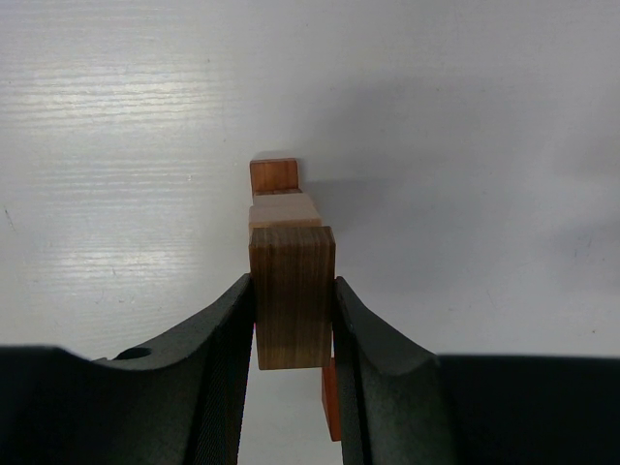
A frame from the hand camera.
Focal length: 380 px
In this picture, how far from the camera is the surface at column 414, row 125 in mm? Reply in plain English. The depth of the surface at column 414, row 125 is 255mm.
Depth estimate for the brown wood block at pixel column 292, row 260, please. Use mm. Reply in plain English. By my estimate, the brown wood block at pixel column 292, row 260 is 138mm from the camera.
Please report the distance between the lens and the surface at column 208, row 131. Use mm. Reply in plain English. In camera coordinates, the surface at column 208, row 131 has a depth of 239mm.
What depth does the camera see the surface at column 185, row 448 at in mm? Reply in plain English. In camera coordinates, the surface at column 185, row 448 has a depth of 68mm.
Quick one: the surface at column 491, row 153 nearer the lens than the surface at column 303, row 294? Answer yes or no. no
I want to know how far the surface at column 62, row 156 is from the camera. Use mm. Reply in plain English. The image puts the surface at column 62, row 156 at a depth of 232mm.
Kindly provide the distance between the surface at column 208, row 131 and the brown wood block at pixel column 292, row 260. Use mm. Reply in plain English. As the crow flies, the surface at column 208, row 131 to the brown wood block at pixel column 292, row 260 is 138mm.
